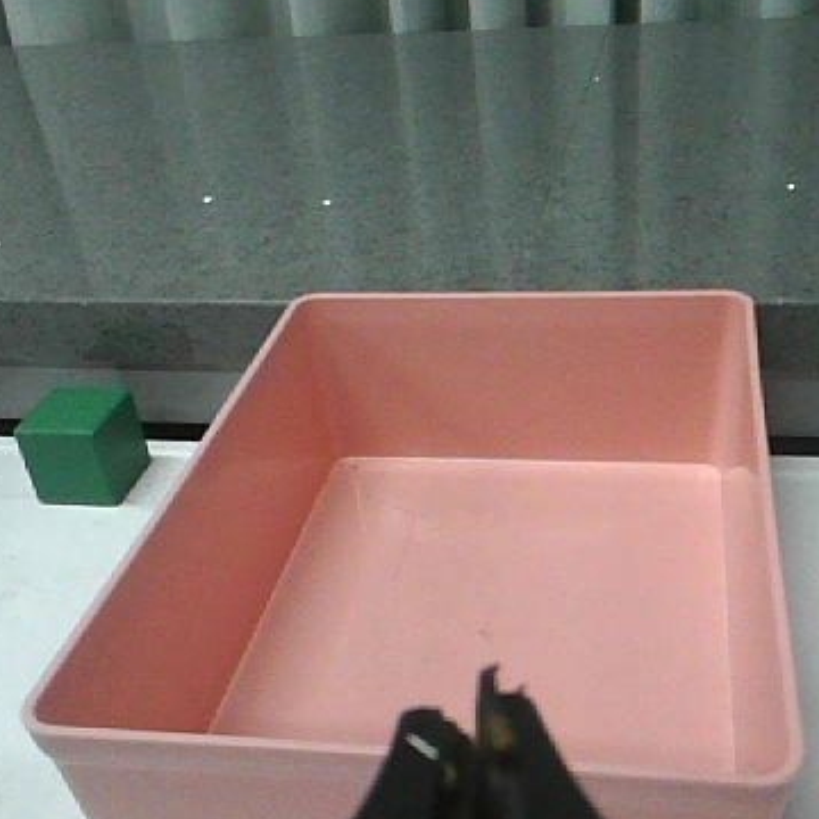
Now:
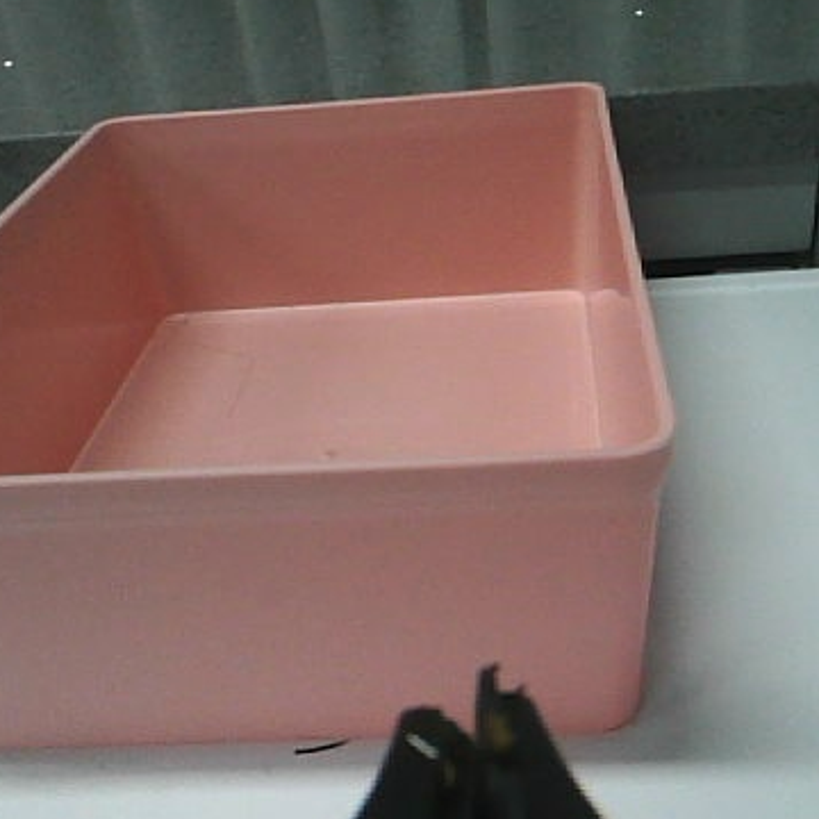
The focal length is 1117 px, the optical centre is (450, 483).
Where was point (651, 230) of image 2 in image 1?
[785, 409]
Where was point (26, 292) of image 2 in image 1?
[234, 479]
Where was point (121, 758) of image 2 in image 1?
out of view
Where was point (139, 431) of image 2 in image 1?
[315, 587]
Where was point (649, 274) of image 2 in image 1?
[778, 452]
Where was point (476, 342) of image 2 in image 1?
[617, 517]
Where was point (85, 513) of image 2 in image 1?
[305, 770]
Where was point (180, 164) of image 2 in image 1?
[363, 338]
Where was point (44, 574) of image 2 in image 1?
[265, 806]
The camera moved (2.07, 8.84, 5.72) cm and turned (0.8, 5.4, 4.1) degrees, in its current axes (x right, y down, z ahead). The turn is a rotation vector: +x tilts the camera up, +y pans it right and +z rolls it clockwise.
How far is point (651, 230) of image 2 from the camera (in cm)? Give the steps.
In image 1: (785, 409)
Lens distortion: small
Without the rotation = (785, 409) rotated by (-0.8, -5.4, -4.1) degrees = (668, 407)
Parallax in y = 407 - 230 = 177 px
Pixels from centre = 407 - 483 = -76 px
Depth = (focal length * move down - pixels from centre * move ahead) / parallax = (1117 * 8.84 - (-76) * 5.72) / 177 = (9874.28 - (-434.72)) / 177 = 10309 / 177 = 58.2 cm
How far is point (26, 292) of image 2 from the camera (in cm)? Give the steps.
In image 1: (234, 479)
Lens distortion: small
Without the rotation = (234, 479) rotated by (-0.8, -5.4, -4.1) degrees = (123, 514)
Parallax in y = 514 - 292 = 222 px
Pixels from centre = 514 - 483 = 31 px
Depth = (focal length * move down - pixels from centre * move ahead) / parallax = (1117 * 8.84 - 31 * 5.72) / 222 = (9874.28 - 177.32) / 222 = 9696.96 / 222 = 43.7 cm
